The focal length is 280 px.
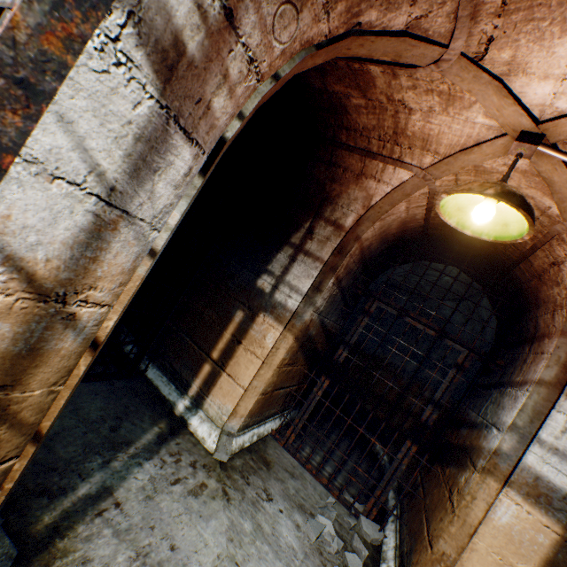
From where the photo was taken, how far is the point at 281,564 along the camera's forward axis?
199 centimetres

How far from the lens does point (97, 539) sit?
59.4 inches

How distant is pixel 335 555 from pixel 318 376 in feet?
16.1

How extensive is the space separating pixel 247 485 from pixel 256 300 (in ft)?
5.44

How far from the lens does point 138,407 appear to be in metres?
2.62

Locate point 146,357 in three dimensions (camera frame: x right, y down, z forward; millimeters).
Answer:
(-1568, 848, 3248)

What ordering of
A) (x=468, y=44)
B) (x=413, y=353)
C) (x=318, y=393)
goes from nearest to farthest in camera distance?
(x=468, y=44), (x=318, y=393), (x=413, y=353)

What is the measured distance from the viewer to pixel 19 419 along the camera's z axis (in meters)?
0.97

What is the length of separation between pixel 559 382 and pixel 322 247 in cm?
199

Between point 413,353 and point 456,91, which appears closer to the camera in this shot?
point 456,91

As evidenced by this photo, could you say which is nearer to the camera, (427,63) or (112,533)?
(427,63)

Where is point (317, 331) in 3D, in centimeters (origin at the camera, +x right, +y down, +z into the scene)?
(40, 56, 330)

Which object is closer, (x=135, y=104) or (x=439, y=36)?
(x=135, y=104)

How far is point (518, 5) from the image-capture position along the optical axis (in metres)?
1.07

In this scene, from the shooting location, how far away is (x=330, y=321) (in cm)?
350

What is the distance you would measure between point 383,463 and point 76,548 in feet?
14.6

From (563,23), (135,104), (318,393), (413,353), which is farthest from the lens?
(413,353)

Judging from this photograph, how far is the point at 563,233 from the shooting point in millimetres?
1872

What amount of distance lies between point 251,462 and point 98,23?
3236mm

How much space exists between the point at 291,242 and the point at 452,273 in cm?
259

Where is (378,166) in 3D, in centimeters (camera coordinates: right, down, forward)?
(79, -97, 235)

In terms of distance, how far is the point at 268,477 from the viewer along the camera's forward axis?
277 cm

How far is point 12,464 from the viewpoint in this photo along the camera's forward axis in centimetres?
104
